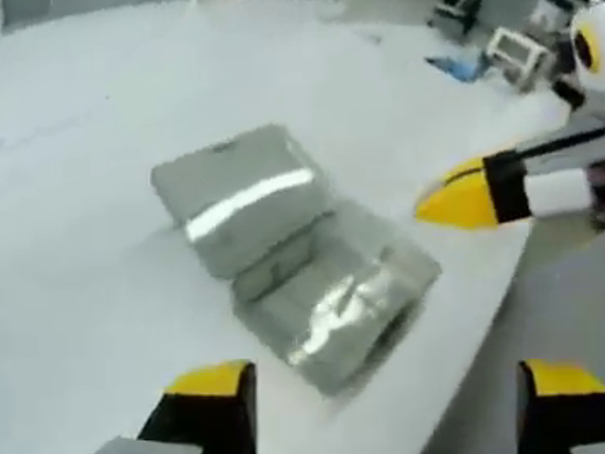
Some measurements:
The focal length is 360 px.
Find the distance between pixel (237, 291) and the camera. About 277 mm.
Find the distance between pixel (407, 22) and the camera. About 1402 mm.
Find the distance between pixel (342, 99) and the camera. About 649 mm.
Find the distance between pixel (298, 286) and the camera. About 321 mm.
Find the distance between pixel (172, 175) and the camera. About 308 mm.
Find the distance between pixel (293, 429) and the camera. About 244 mm.
